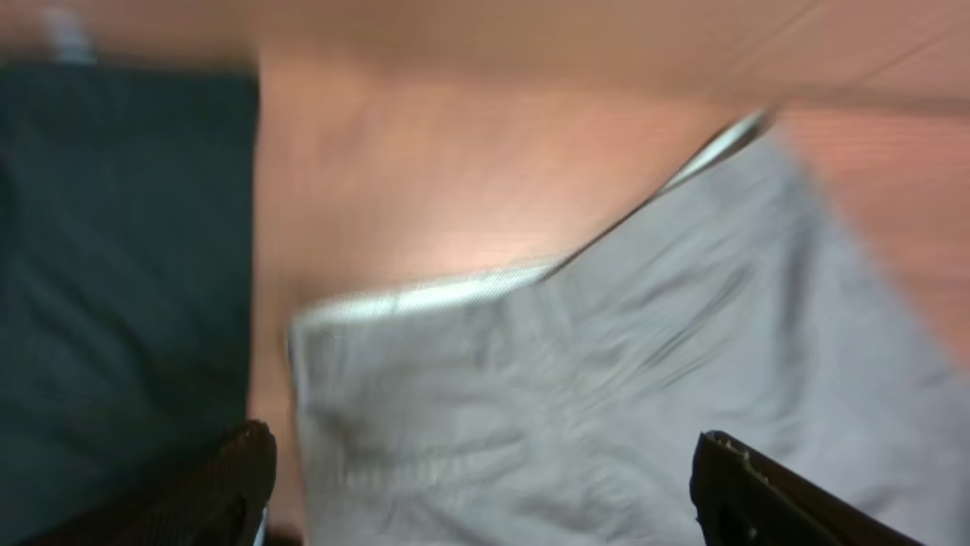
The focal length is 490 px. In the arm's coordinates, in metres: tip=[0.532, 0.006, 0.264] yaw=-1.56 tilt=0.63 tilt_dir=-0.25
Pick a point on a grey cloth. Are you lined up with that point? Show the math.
Grey cloth: pixel (503, 414)
Spot straight below the gripper: (417, 376)
Error right in the image: about 0.065 m
Error up in the image: about -0.029 m
Image right, in the arm's axes = (cos(yaw), sin(yaw)) = (cos(-1.56), sin(-1.56)) = (0.011, -1.000)
Image up, in the arm's axes = (-sin(yaw), cos(yaw)) = (1.000, 0.011)
Move = error right * image right + error up * image up = 0.065 * (0.011, -1.000) + (-0.029) * (1.000, 0.011) = (-0.028, -0.065) m
New position = tip + move = (0.532, 0.006) + (-0.028, -0.065) = (0.504, -0.059) m
Length of the move = sqrt((-0.028)^2 + (-0.065)^2) = 0.071 m
Lined up (within 0.02 m)? 0.071 >= 0.02, so no
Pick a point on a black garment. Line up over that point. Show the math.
Black garment: pixel (126, 141)
Spot straight below the gripper: (417, 376)
Error right in the image: about -0.197 m
Error up in the image: about 0.152 m
Image right, in the arm's axes = (cos(yaw), sin(yaw)) = (cos(-1.56), sin(-1.56)) = (0.011, -1.000)
Image up, in the arm's axes = (-sin(yaw), cos(yaw)) = (1.000, 0.011)
Move = error right * image right + error up * image up = -0.197 * (0.011, -1.000) + 0.152 * (1.000, 0.011) = (0.150, 0.199) m
New position = tip + move = (0.532, 0.006) + (0.150, 0.199) = (0.682, 0.205) m
Length of the move = sqrt(0.150^2 + 0.199^2) = 0.249 m
Lined up before the move (within 0.02 m)? 0.249 >= 0.02, so no
